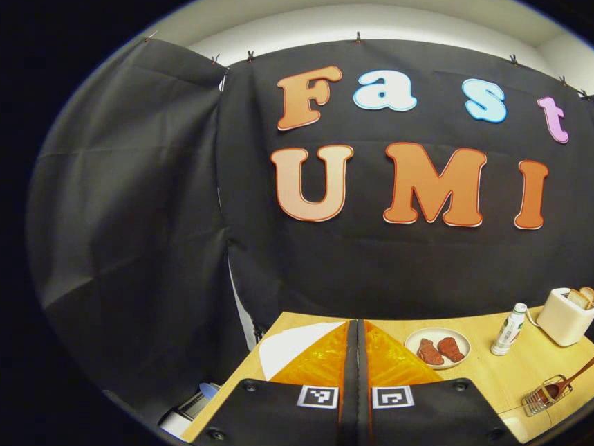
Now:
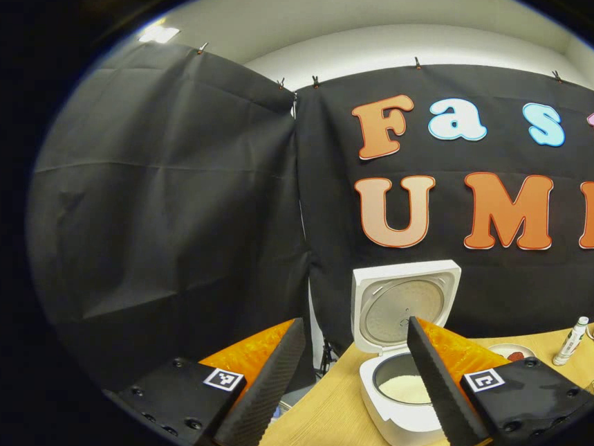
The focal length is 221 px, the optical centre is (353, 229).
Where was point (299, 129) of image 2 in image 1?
[223, 103]
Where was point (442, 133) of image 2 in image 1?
[367, 103]
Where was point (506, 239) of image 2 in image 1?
[430, 213]
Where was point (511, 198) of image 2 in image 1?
[437, 170]
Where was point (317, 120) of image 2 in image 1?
[243, 94]
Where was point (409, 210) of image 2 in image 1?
[325, 182]
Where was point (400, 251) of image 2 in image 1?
[318, 225]
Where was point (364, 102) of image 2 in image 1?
[292, 74]
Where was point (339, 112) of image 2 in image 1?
[266, 84]
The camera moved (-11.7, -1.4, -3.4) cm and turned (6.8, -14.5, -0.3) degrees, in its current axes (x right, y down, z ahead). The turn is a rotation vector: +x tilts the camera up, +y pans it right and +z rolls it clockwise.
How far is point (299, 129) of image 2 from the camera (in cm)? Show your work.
Match in image 1: (223, 103)
Lens distortion: too large to triangulate
Estimated depth ≈ 94.0 cm
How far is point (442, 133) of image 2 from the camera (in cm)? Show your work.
Match in image 1: (367, 103)
Lens distortion: too large to triangulate
Estimated depth ≈ 71.7 cm
